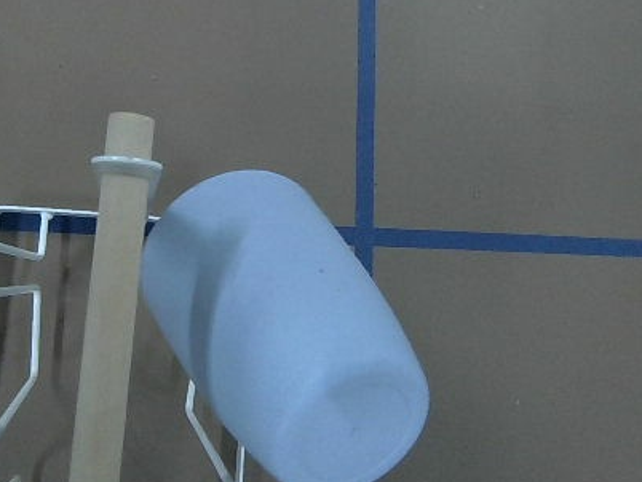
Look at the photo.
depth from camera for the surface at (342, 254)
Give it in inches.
9.3
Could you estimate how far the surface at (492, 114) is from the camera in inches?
16.6
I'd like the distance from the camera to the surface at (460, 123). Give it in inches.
16.4
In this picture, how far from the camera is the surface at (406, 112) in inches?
16.1
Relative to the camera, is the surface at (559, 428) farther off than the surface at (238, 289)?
Yes.
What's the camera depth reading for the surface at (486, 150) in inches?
16.5
